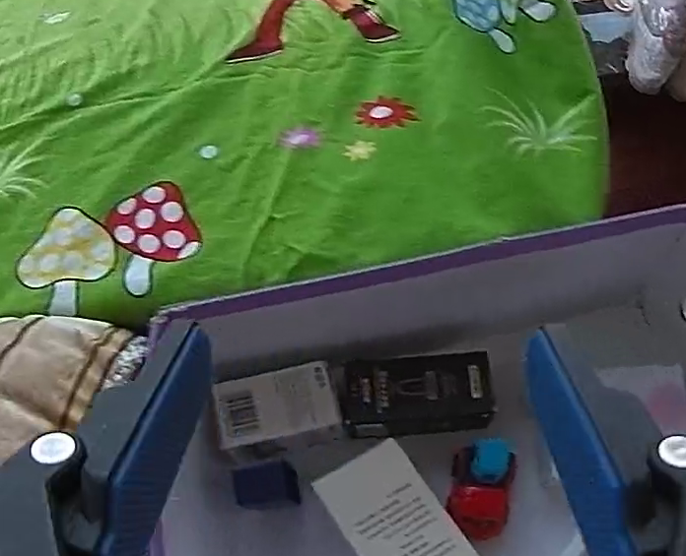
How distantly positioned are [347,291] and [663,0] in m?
0.931

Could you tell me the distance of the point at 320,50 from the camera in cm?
38.9

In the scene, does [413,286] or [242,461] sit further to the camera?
[242,461]

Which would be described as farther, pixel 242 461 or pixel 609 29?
pixel 609 29

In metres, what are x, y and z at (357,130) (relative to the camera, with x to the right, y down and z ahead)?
(0.008, -0.087, 0.350)

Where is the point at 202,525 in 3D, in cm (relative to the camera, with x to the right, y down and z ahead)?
(-7.3, 13.1, 29.3)

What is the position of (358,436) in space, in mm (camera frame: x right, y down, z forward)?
(8, 94, 349)

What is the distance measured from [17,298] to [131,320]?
7.5 cm

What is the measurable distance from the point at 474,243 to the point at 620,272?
4.16 inches

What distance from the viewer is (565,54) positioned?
0.343 m

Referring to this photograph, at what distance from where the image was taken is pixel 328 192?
0.328 meters

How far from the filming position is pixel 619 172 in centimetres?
105.8

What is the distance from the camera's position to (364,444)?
353mm

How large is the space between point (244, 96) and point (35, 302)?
0.182 meters

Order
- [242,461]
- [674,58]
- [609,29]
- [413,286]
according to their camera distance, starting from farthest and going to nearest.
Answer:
[609,29] → [674,58] → [242,461] → [413,286]

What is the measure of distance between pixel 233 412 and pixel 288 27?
0.264 meters

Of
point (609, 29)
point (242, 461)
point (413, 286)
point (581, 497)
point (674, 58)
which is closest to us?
point (581, 497)

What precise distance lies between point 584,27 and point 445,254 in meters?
1.064

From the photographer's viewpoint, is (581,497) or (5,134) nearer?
(581,497)

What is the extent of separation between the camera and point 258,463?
34.4 centimetres

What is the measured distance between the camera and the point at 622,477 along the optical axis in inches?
2.97

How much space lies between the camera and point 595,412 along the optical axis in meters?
0.089

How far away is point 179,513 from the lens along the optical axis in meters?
0.269
